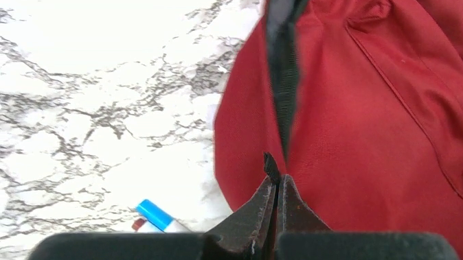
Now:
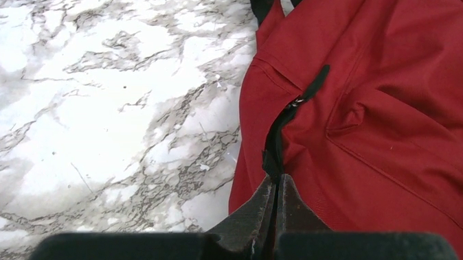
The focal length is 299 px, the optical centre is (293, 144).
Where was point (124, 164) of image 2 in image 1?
[147, 46]
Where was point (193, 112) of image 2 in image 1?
[222, 15]
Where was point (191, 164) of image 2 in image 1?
[210, 64]
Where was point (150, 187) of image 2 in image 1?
[167, 74]
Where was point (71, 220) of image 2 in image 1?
[87, 84]
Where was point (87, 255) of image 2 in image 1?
on the gripper
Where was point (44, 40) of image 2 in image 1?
out of view
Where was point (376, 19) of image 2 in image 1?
out of view
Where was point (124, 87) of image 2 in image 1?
out of view
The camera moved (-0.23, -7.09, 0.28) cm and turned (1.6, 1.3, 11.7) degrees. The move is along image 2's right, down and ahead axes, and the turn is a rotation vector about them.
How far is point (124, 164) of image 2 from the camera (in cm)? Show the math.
Same point in image 1: (147, 46)
Lens distortion: small
With the camera's turn undone = (147, 46) rotated by (-1.6, -1.3, -11.7) degrees = (123, 86)
Shift in y = 86 - 164 = -78 px
Pixels from centre = 86 - 144 = -58 px
Depth = (focal length × move down - pixels from centre × move ahead) / shift = (299 × (-7.09) - (-58) × 0.28) / (-78) = (-2119.91 - (-16.24)) / (-78) = -2103.67 / (-78) = 27.0 cm
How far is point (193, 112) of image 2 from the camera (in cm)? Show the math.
Same point in image 1: (222, 15)
Lens distortion: small
With the camera's turn undone = (222, 15) rotated by (-1.6, -1.3, -11.7) degrees = (192, 42)
Shift in y = 42 - 112 = -70 px
Pixels from centre = 42 - 144 = -102 px
Depth = (focal length × move down - pixels from centre × move ahead) / shift = (299 × (-7.09) - (-102) × 0.28) / (-70) = (-2119.91 - (-28.56)) / (-70) = -2091.35 / (-70) = 29.9 cm
